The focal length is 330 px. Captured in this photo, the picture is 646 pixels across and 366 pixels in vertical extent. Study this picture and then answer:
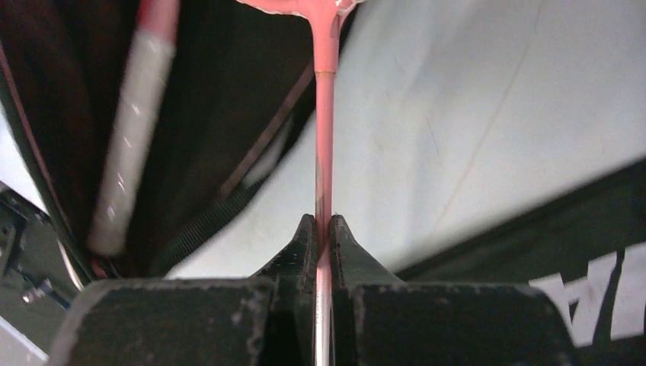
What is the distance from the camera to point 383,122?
0.692 feet

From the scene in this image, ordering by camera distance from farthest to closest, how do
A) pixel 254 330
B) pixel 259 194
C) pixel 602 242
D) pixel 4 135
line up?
pixel 4 135 → pixel 259 194 → pixel 602 242 → pixel 254 330

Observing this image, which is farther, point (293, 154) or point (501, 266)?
point (293, 154)

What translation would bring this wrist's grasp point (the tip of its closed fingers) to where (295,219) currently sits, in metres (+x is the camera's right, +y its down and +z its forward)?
(-0.020, 0.008, 0.084)

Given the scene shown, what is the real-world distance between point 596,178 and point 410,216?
0.341ft

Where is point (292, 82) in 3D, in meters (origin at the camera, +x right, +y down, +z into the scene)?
(-0.022, -0.067, 0.220)

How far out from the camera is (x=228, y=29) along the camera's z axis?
0.222m

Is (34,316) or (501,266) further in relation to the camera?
(34,316)

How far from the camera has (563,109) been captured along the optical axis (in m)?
0.183

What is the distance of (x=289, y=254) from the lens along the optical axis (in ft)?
0.321

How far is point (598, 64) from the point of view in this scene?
0.581 feet

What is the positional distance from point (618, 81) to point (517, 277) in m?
0.121

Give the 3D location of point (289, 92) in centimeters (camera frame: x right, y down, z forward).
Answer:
(-2.5, -6.1, 22.1)

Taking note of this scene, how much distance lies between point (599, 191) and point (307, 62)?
18.8 centimetres

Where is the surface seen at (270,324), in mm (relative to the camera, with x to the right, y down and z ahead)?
(-7, 17, 39)

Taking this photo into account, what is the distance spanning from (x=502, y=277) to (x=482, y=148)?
0.078 metres

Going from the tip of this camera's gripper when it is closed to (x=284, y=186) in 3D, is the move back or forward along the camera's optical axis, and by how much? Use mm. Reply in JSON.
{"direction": "forward", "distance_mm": 84}

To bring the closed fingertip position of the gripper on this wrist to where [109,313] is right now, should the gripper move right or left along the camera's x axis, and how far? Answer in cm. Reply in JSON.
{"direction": "left", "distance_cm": 2.1}

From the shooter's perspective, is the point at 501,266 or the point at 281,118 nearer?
the point at 501,266

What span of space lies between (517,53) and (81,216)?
26.0 centimetres

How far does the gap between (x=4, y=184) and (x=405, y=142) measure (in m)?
0.373

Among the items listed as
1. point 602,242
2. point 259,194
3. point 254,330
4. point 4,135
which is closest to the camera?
point 254,330

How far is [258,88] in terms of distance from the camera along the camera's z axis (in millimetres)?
224

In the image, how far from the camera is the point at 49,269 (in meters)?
0.303

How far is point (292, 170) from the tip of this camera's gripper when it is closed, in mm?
89

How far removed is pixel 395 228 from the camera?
215 millimetres

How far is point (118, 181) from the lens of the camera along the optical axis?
187 millimetres
